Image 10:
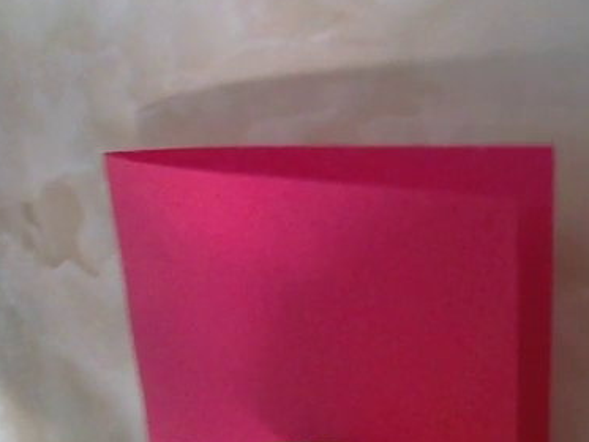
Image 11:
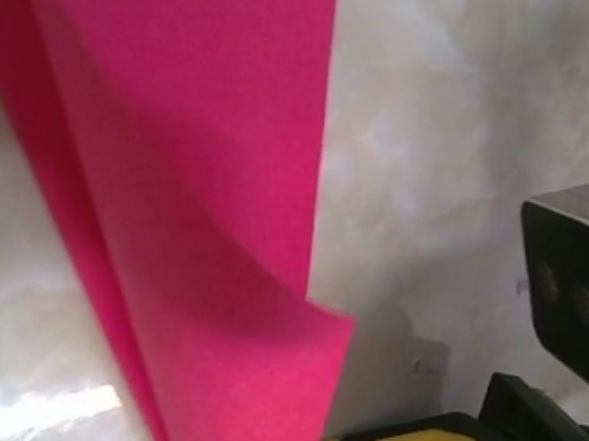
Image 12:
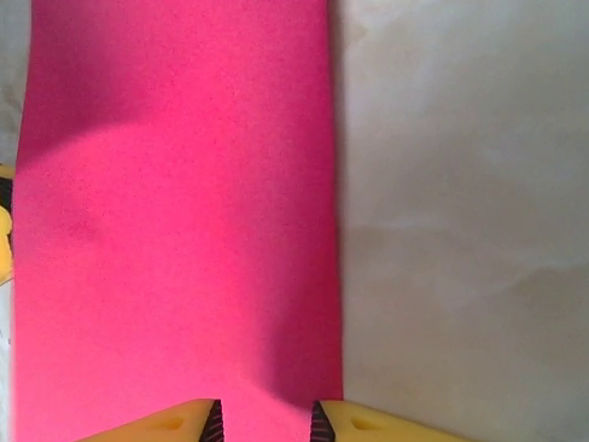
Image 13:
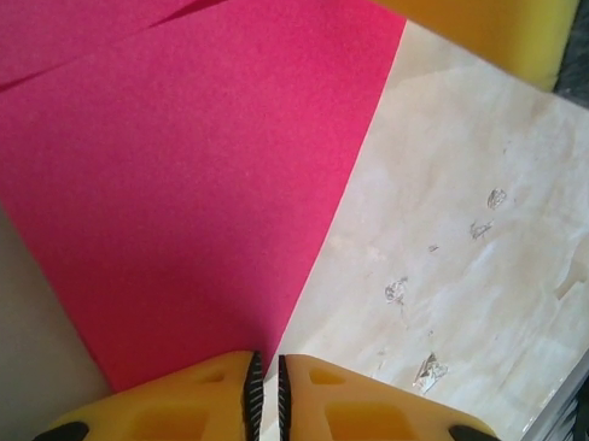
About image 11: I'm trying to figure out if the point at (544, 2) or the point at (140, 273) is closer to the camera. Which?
The point at (140, 273).

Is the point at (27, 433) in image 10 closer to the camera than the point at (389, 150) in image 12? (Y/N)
N.

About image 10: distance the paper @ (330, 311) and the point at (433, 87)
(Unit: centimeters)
3.5 cm.

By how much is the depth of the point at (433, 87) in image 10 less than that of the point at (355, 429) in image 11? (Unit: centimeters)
10.2 cm.

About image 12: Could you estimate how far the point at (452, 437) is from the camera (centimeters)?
7.2 cm.

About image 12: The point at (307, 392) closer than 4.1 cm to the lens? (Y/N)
N.

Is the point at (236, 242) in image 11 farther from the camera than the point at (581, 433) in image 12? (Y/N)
Y.

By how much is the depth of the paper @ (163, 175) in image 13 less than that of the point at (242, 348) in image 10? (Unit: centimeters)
3.3 cm.

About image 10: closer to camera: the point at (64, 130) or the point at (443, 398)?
The point at (443, 398).

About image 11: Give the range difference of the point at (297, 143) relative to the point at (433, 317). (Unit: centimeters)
-5.2 cm.

